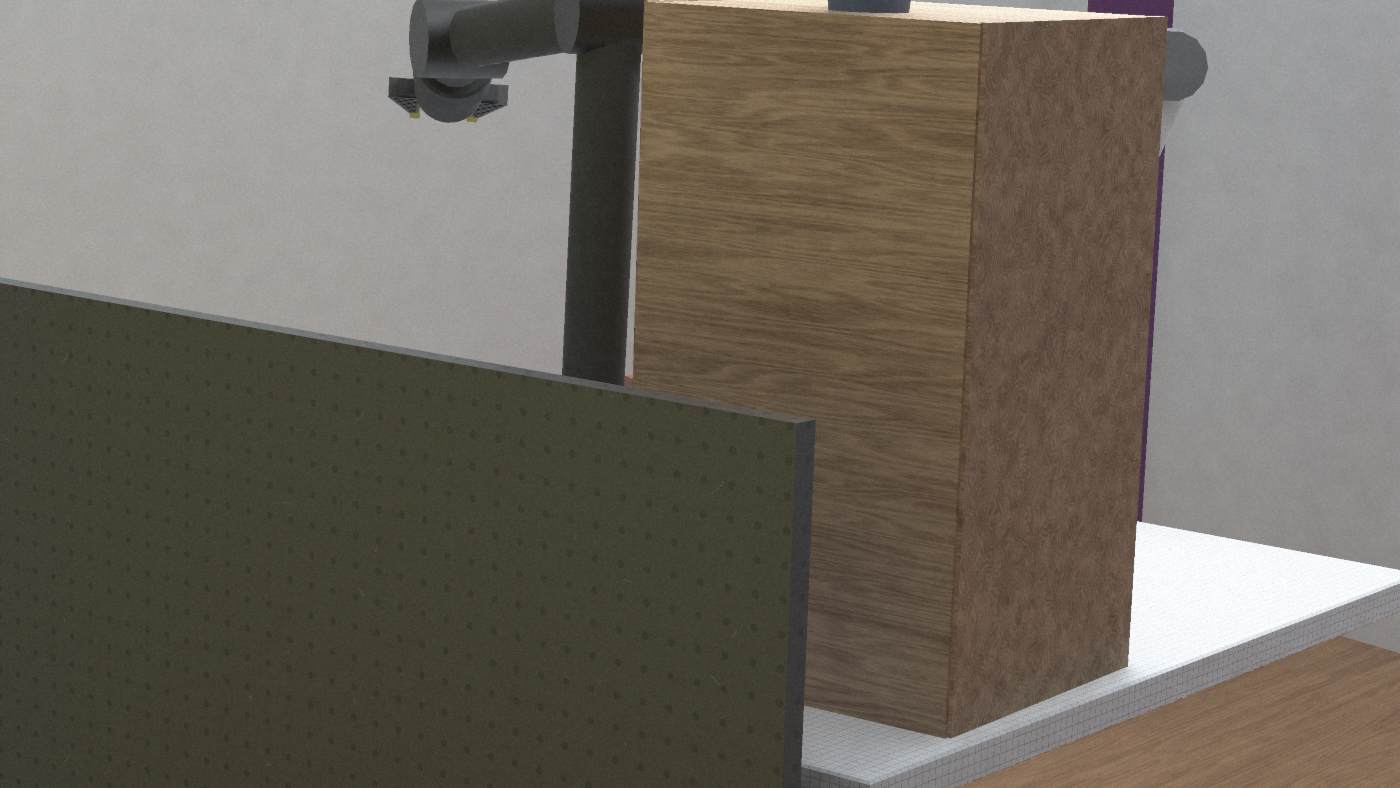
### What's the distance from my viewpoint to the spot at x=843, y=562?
2.07 metres.

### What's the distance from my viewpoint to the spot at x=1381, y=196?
5.52 metres.

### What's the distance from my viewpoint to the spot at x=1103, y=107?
2.09 metres.

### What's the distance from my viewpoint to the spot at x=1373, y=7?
5.50 metres.

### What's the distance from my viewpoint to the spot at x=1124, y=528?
2.20 metres.

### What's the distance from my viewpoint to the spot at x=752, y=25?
2.06 metres.

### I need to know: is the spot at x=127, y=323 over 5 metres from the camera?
No.

